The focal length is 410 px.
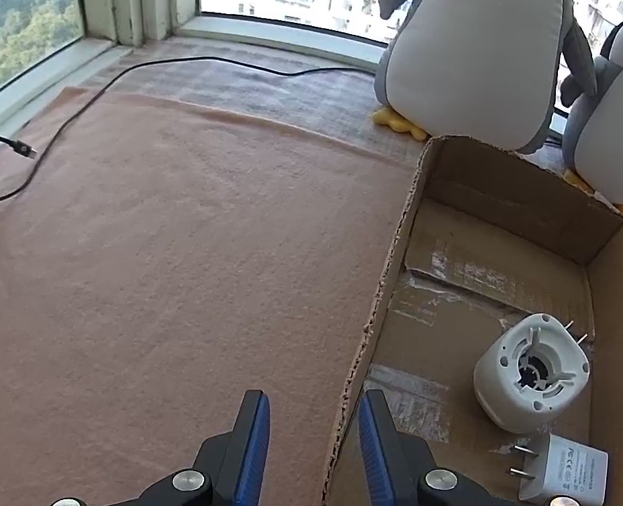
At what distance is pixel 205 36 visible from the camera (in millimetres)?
488

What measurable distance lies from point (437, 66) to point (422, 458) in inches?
13.21

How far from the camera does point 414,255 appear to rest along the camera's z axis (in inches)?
10.42

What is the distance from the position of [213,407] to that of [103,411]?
6.0 cm

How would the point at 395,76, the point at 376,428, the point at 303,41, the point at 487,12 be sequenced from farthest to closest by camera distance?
1. the point at 303,41
2. the point at 395,76
3. the point at 487,12
4. the point at 376,428

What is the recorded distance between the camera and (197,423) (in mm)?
189

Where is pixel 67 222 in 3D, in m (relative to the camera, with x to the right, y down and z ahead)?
(-0.178, -0.026, 0.265)

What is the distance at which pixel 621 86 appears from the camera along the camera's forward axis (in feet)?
0.956

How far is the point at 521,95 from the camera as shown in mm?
320

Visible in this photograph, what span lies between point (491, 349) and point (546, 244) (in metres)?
0.153

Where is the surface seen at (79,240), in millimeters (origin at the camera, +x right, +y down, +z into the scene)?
(-160, -12, 255)

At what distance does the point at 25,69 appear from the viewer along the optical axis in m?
0.369

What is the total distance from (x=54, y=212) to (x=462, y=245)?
0.302 m

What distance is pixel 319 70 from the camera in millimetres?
450

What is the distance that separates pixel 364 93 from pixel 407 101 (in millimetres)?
80

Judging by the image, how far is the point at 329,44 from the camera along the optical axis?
46.8cm

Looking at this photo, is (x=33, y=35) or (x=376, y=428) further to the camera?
(x=33, y=35)

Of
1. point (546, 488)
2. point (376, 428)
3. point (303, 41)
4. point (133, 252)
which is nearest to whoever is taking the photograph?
point (376, 428)

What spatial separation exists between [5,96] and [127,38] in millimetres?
187

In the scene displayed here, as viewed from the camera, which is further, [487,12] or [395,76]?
[395,76]

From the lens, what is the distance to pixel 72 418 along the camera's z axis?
0.179m

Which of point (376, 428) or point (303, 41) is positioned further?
point (303, 41)

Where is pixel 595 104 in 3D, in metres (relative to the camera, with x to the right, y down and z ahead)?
(0.278, -0.156, 0.320)
